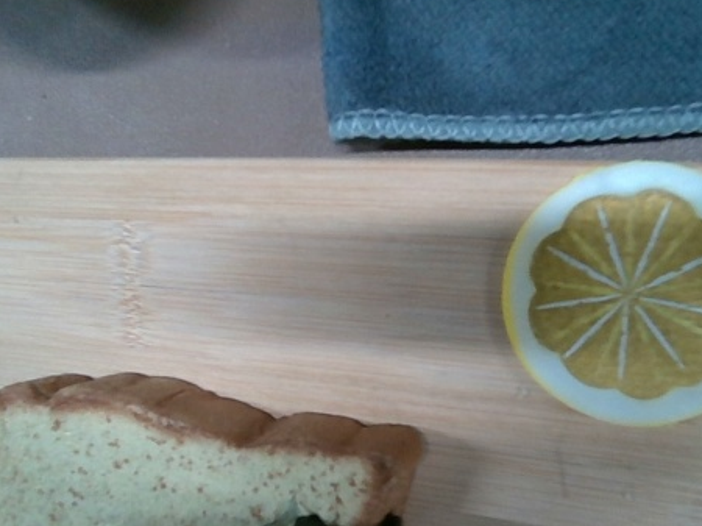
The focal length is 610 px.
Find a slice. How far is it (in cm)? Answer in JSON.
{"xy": [646, 286], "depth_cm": 13.0}
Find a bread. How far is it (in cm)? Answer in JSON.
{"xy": [120, 490], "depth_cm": 16.5}
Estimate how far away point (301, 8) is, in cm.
15.6
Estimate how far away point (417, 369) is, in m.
0.15
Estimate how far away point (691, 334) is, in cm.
13.0
